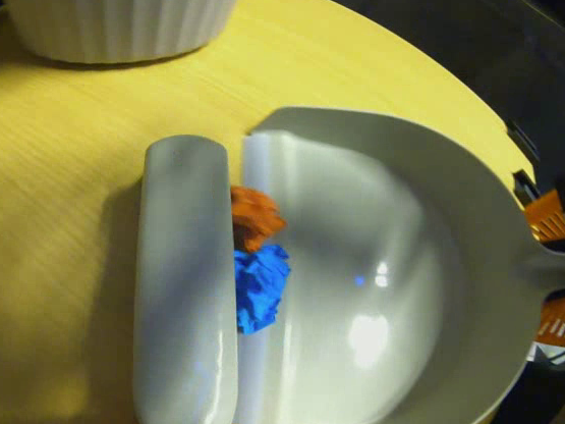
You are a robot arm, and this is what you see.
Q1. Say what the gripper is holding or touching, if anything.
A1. The gripper at the right edge appears to be holding the rounded grey scoop-like container.

Q2. Guess how far the spot at (184, 303) is from the lens. In centimetres, please. Leave out the unit.
A2. 10

Q3. Judging from the image, how far is the spot at (184, 303) from pixel (304, 264)? In centimetres, please. Leave out the unit.
A3. 10

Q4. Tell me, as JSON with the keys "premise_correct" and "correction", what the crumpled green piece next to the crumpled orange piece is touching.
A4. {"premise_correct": false, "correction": "The crumpled piece next to the orange one is blue, not green, and it appears to touch the grey bar."}

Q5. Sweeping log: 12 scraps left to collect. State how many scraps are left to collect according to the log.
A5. 12 scraps

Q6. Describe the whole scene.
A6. A rounded, shiny grey scoop-like container is over a yellow wood-grain tabletop, with a smooth grey rounded bar beside its open edge. A crumpled orange piece and a crumpled blue piece sit between them. Part of a white ribbed container shows at the top left, and orange gripper parts show at the right edge.

Q7. I need to know which of pixel (304, 264) and pixel (199, 245) is farther from the camera.
A7. pixel (304, 264)

